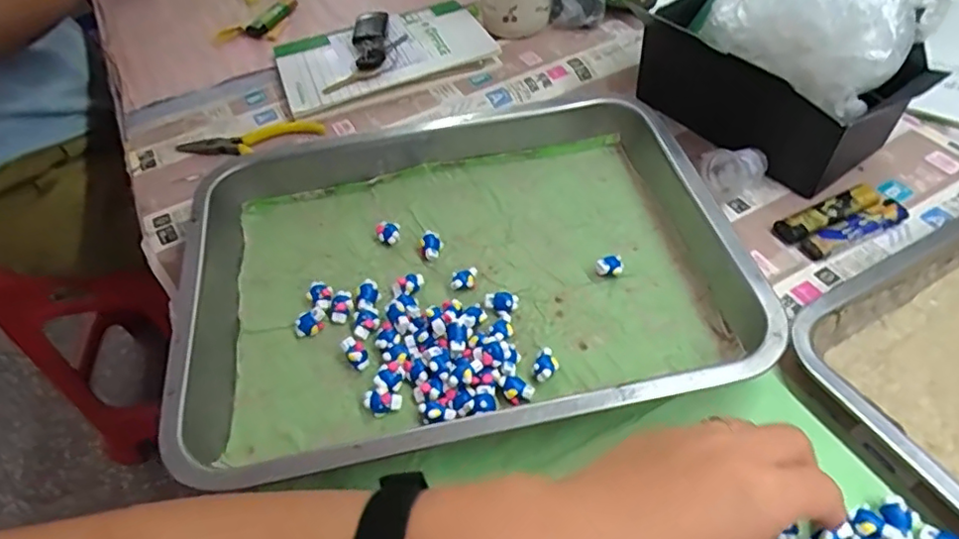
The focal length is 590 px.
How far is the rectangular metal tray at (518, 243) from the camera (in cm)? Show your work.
Endpoints: (160, 445), (785, 309)
Actual size ≈ 43.8 cm
Size in the image = sqrt((785 - 160)^2 + (445 - 309)^2) = 640 px
Distance from the camera = focal length * actual size / size in the image = 590 * 43.8 / 640 = 40.4 cm
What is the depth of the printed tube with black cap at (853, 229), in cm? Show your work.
Endpoints: (803, 254), (903, 206)
Actual size ≈ 7.8 cm
Size in the image = sqrt((903 - 803)^2 + (254 - 206)^2) = 111 px
Distance from the camera = focal length * actual size / size in the image = 590 * 7.8 / 111 = 41.5 cm
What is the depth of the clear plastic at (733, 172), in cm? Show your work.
Endpoints: (699, 167), (767, 167)
Actual size ≈ 5.2 cm
Size in the image = 767 - 699 = 68 px
Distance from the camera = focal length * actual size / size in the image = 590 * 5.2 / 68 = 45.1 cm
